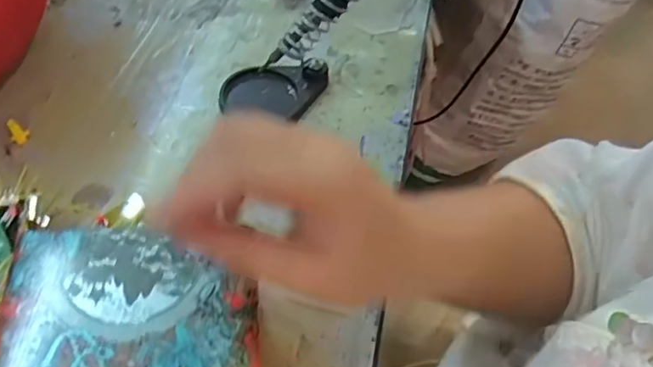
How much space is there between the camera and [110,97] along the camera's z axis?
1.490 feet

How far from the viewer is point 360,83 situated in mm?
480

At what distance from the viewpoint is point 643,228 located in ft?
0.95

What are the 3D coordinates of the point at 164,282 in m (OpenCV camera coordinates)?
(-0.077, 0.047, 0.265)

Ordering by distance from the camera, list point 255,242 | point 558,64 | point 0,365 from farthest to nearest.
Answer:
point 558,64
point 0,365
point 255,242

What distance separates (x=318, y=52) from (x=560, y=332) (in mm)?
311

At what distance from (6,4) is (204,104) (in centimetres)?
15.8

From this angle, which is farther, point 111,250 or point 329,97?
point 329,97

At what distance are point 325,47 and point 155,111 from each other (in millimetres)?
162

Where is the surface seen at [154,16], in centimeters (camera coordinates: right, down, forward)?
(-15.9, -15.5, 50.2)

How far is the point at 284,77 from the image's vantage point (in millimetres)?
464

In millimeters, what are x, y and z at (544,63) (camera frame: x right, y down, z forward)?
(371, -206, 962)

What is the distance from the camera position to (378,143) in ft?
1.45

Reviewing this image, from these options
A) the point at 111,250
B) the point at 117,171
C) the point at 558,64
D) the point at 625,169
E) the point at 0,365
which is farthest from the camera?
the point at 558,64

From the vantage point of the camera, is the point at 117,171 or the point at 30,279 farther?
the point at 117,171

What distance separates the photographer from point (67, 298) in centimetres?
25.5

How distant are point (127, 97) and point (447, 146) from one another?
0.80 m

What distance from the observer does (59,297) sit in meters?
0.26

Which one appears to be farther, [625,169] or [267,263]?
[625,169]

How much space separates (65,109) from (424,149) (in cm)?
81.6

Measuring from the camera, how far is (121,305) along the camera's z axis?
25.6cm

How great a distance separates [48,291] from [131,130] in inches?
7.83

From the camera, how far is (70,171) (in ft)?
1.33
